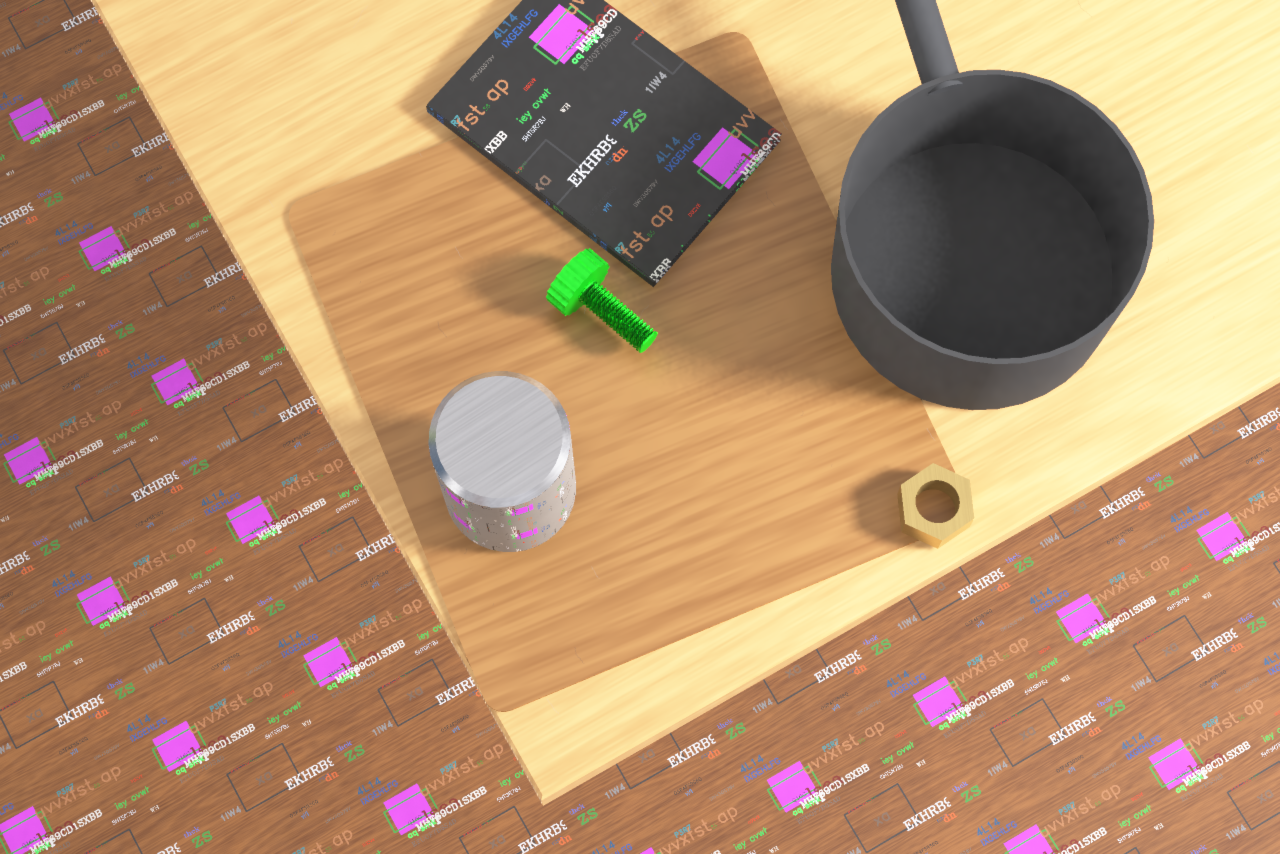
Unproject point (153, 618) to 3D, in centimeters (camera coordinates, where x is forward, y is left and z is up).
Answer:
(217.8, 44.1, -17.3)

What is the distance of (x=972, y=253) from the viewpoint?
1.39 meters

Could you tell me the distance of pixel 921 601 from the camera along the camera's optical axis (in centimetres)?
218.0

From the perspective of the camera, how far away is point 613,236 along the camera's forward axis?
1385 mm

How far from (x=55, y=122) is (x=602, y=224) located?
1.09 metres

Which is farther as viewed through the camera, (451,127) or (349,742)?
(349,742)

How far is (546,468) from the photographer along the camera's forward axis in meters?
1.24

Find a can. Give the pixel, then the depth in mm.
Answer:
[504,460], 1244 mm

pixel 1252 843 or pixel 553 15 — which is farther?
pixel 1252 843

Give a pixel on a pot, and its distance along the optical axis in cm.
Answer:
(986,230), 139.2 cm

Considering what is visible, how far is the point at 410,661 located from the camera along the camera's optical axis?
85.29 inches

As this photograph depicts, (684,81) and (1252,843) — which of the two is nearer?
(684,81)

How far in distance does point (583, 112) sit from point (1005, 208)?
252mm

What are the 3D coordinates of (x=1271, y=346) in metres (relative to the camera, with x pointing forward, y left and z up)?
(1.379, -0.362, 0.046)

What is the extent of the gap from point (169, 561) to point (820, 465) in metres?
0.99

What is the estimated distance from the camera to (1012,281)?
1.38 m

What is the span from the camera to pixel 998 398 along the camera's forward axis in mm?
1343

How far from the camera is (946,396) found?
1.35 m

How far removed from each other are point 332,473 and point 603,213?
882 millimetres
